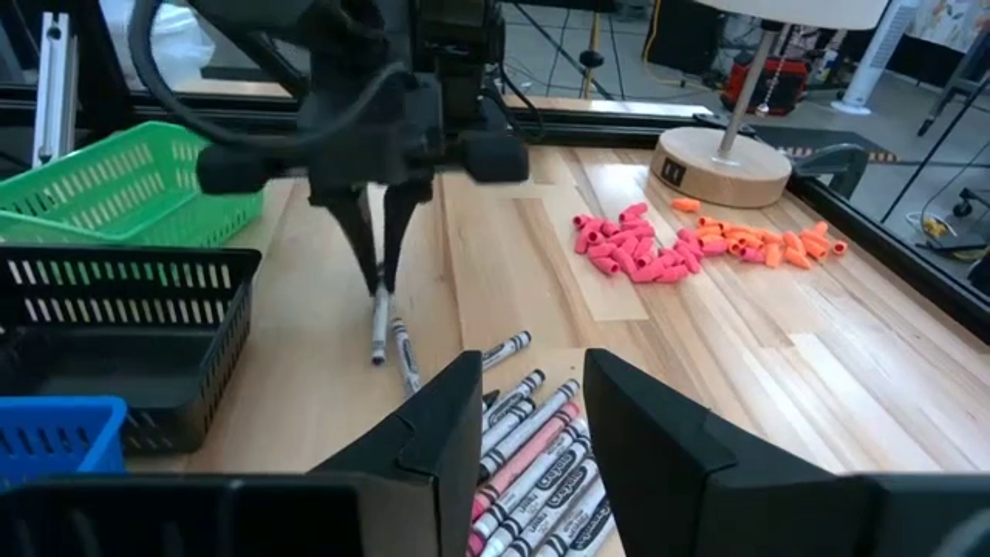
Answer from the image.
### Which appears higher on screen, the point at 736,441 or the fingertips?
The fingertips.

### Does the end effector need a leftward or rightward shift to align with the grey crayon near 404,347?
left

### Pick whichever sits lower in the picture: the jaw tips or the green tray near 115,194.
The jaw tips.

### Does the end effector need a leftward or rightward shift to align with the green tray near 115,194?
left

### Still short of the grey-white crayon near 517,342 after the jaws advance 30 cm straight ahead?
No.

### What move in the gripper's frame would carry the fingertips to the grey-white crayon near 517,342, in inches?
right 0.2, down 3.6 and forward 7.3

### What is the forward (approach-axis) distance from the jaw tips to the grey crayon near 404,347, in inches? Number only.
7.0

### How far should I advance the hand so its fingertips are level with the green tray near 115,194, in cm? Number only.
27.1

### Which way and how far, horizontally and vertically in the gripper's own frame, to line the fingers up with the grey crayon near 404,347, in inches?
left 2.5 and down 3.5

